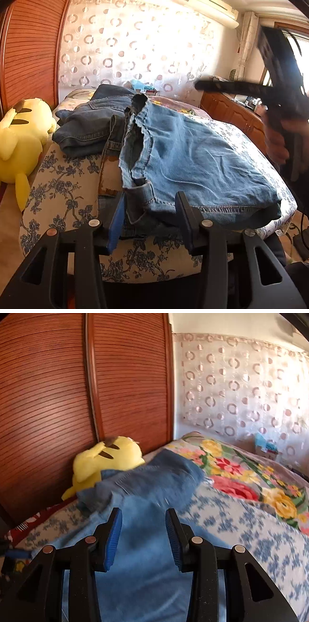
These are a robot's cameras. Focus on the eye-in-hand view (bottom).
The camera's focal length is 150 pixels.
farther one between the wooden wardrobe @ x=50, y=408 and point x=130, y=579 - the wooden wardrobe @ x=50, y=408
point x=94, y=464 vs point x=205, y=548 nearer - point x=205, y=548
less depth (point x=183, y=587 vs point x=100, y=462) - point x=183, y=587
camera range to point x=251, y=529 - 27 centimeters
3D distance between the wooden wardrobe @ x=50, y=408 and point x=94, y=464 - 36 centimeters
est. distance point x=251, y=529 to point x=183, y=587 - 22 centimeters
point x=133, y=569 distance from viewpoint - 19 centimeters
